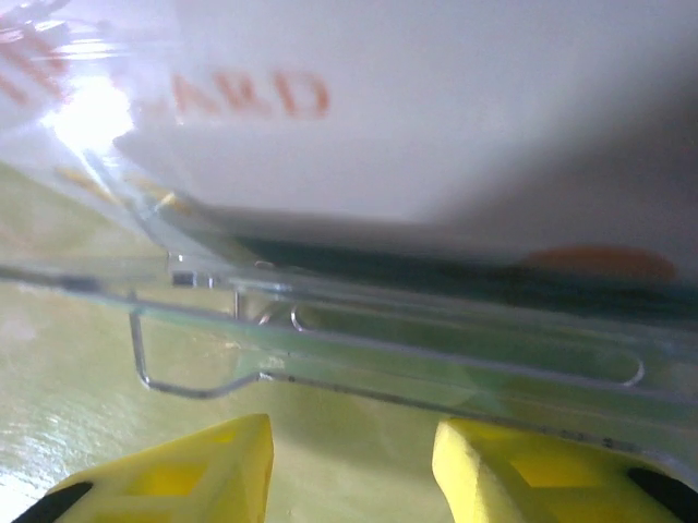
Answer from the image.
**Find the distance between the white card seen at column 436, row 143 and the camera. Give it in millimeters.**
I'd say 78 millimeters.

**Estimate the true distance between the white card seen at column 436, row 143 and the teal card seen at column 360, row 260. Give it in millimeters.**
Roughly 28 millimeters in a straight line.

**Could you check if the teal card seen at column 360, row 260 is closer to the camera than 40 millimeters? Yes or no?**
No.

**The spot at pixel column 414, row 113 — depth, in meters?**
The spot at pixel column 414, row 113 sits about 0.078 meters away.

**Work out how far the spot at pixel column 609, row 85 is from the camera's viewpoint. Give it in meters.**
Roughly 0.069 meters.

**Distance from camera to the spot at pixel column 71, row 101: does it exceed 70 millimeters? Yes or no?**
Yes.

